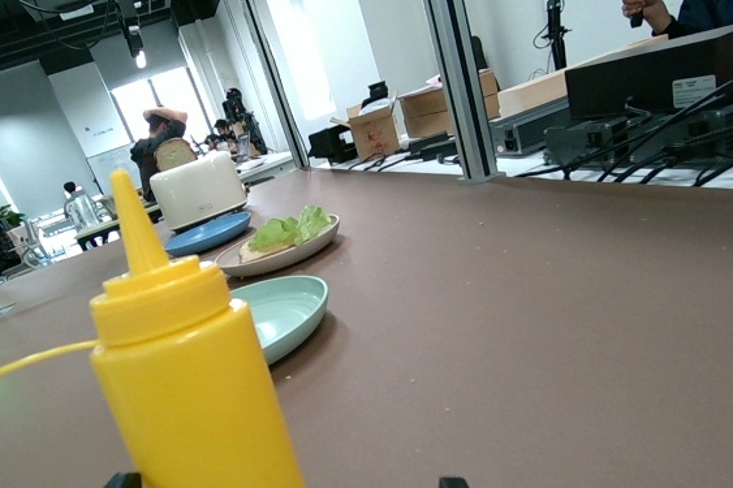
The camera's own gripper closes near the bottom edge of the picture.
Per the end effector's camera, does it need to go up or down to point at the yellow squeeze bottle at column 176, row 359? up
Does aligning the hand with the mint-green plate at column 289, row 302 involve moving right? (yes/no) no
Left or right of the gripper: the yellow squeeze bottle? left
